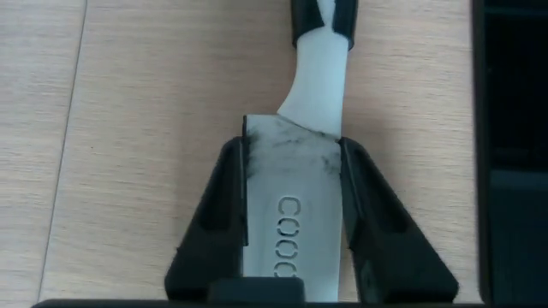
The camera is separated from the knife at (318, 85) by 12.3 centimetres.
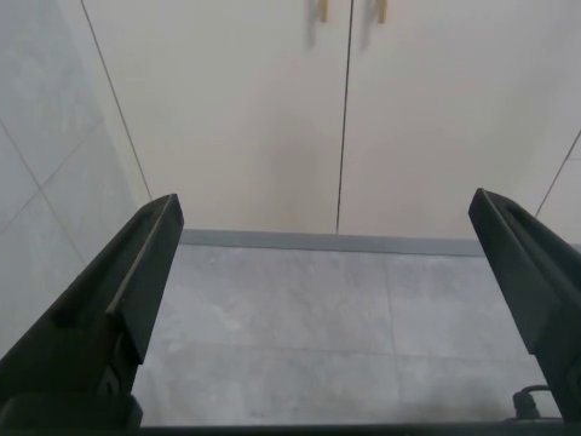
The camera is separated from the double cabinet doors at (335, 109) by 67.1 centimetres.
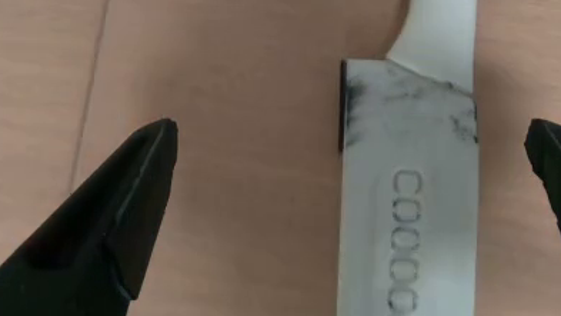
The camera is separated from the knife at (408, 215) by 14.4 centimetres.
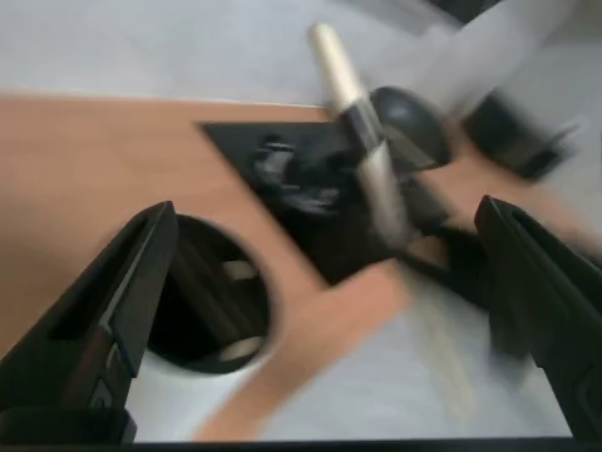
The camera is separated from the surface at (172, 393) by 24.8 centimetres.
